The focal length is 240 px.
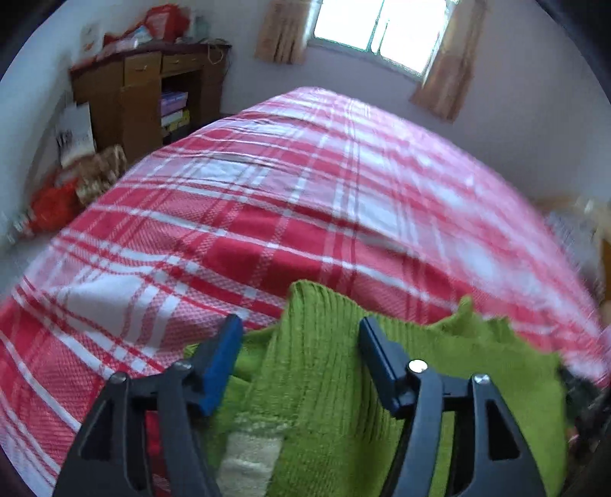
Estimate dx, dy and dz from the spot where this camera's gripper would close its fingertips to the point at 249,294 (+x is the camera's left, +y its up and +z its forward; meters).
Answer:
(0.028, 0.015, 0.002)

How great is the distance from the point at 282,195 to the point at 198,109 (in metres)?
1.793

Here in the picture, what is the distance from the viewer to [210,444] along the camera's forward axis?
0.070 metres

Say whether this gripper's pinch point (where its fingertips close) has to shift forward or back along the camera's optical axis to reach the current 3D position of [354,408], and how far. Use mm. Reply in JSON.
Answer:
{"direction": "back", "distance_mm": 43}

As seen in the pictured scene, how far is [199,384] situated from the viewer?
66mm

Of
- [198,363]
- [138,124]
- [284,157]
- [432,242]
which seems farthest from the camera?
[138,124]

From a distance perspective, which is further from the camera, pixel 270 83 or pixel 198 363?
pixel 270 83

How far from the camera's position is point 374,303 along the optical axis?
0.505 feet

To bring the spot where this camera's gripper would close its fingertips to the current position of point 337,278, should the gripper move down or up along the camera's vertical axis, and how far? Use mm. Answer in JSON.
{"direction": "up", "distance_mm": 23}

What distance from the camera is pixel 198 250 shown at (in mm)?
140

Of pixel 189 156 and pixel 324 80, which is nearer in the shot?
pixel 189 156

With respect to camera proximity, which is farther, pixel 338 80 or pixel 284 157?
pixel 338 80

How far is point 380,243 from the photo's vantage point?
196 millimetres

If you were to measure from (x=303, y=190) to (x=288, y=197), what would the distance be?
0.071ft

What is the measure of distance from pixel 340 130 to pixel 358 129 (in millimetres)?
90

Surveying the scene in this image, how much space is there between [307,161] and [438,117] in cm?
189.0

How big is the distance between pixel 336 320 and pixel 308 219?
9.9cm

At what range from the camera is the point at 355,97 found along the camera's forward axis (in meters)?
1.475

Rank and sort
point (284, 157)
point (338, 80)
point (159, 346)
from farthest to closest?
point (338, 80) > point (284, 157) > point (159, 346)

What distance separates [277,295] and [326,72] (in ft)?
6.331

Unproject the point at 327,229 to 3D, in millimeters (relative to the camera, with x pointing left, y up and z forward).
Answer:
(-23, 25, 186)

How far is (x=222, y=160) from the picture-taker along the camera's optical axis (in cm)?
23.4

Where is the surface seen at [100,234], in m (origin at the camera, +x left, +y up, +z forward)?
(0.162, 0.021, 0.140)

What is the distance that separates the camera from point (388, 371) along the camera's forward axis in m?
0.074

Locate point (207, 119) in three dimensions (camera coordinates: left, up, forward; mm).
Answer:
(746, 1155, 1565)

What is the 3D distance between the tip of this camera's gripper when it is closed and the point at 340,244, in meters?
0.075

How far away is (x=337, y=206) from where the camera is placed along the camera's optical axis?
0.213 metres
